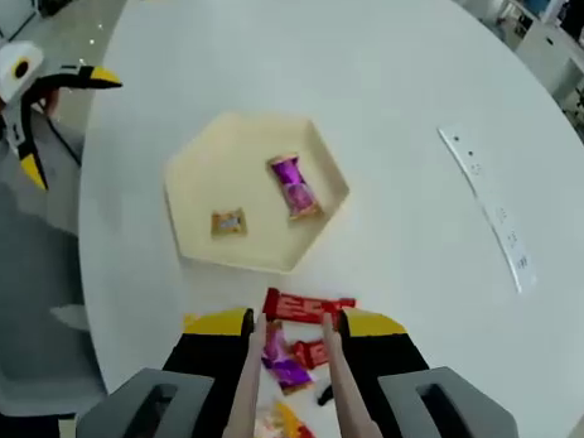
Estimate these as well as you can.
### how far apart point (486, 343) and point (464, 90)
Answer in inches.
Estimated: 18.8 inches.

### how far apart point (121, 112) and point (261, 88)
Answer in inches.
Estimated: 10.1 inches.

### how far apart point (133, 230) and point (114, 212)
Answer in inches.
Estimated: 1.8 inches.

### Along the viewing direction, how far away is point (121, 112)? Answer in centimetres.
I'd estimate 37.7 centimetres.

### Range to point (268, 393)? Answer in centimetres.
Point (268, 393) sits about 24.8 centimetres away.

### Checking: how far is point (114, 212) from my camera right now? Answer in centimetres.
31.4 centimetres from the camera.

